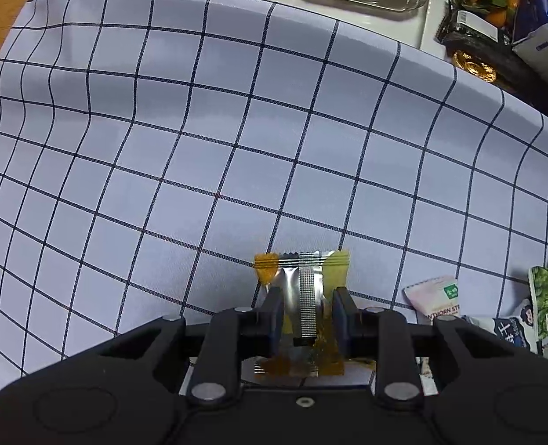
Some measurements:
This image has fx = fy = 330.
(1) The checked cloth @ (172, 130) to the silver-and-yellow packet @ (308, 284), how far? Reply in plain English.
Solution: The distance is about 140 mm.
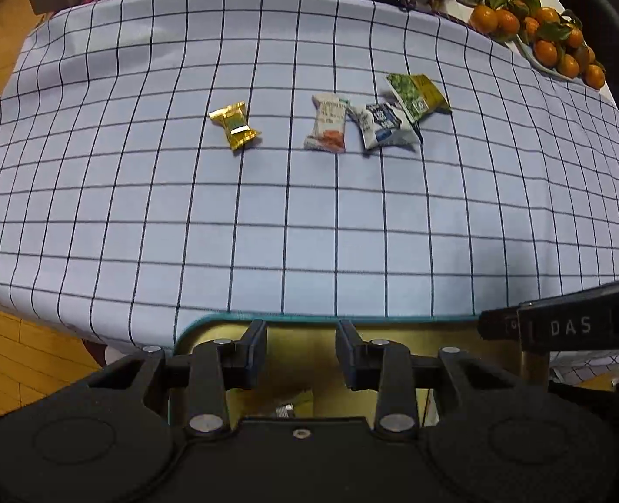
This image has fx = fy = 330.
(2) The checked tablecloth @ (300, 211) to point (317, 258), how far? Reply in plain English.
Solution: The distance is about 41 mm.
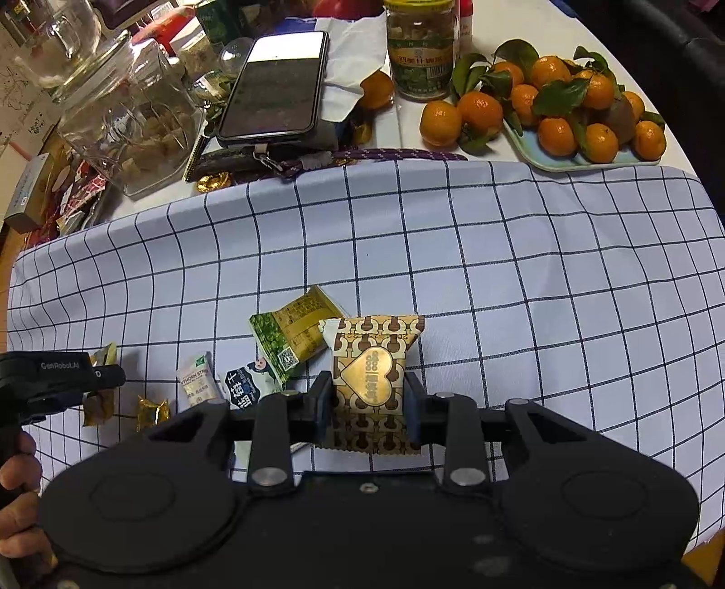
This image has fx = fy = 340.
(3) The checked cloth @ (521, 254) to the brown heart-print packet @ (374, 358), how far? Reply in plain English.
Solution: The distance is about 168 mm.
